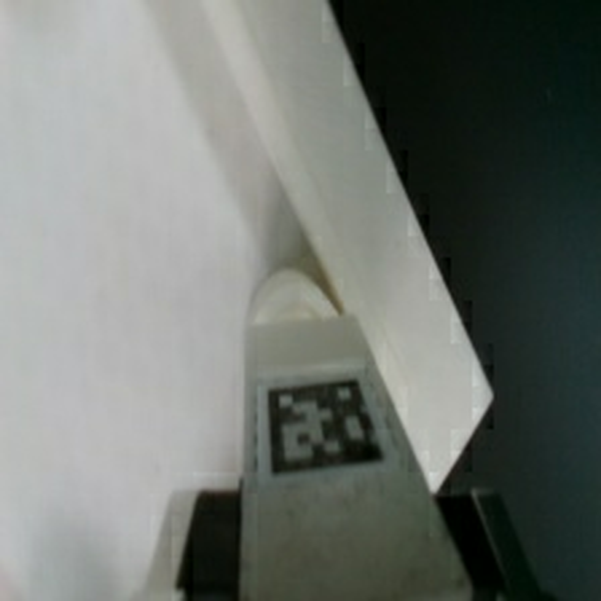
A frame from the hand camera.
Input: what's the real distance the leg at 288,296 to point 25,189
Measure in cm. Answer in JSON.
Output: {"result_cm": 8.9}
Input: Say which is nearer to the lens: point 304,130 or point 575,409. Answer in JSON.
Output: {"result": "point 304,130"}
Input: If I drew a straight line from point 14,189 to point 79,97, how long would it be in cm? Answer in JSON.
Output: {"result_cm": 2.7}
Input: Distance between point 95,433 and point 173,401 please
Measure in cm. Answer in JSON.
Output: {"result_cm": 2.7}
